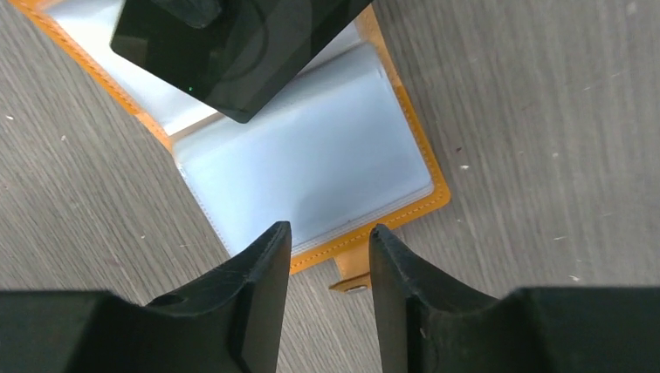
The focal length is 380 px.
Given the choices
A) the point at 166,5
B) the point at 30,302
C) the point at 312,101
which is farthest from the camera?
the point at 312,101

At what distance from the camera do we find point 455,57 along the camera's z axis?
0.157 metres

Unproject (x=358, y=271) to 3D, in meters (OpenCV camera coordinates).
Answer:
(0.014, 0.041, 0.183)

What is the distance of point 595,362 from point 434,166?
0.143m

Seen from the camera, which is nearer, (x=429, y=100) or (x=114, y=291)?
(x=429, y=100)

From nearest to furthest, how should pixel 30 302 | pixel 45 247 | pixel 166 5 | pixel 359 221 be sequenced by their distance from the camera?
pixel 30 302
pixel 166 5
pixel 359 221
pixel 45 247

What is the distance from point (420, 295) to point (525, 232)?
132 millimetres

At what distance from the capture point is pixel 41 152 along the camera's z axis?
0.172 meters

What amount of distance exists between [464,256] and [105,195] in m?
0.176

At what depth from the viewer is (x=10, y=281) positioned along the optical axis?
19.3 cm

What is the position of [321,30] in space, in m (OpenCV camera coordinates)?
(-0.002, -0.045, 0.109)

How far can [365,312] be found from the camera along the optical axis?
19.8 cm

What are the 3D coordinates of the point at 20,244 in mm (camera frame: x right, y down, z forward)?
(-153, 29, 186)

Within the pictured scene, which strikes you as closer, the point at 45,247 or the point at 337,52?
the point at 337,52

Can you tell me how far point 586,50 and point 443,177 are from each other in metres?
0.079

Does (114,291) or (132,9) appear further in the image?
(114,291)

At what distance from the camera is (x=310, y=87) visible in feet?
0.478

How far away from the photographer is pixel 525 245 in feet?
0.607

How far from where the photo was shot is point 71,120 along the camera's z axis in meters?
0.167

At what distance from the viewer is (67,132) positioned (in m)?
0.169

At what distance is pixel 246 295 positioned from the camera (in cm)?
7.9

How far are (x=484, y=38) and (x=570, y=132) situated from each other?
0.059 m

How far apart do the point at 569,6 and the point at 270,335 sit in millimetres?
168
